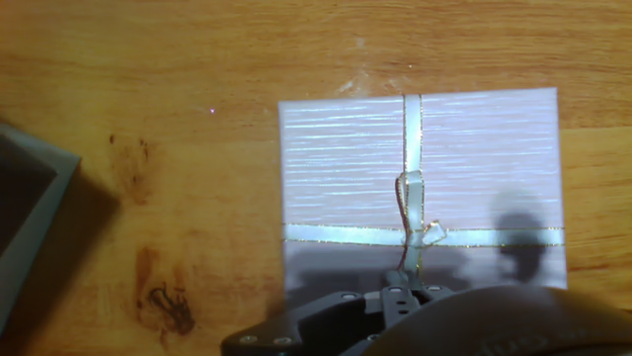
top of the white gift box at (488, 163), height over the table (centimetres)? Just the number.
3.4
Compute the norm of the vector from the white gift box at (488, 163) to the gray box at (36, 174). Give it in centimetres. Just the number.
21.8
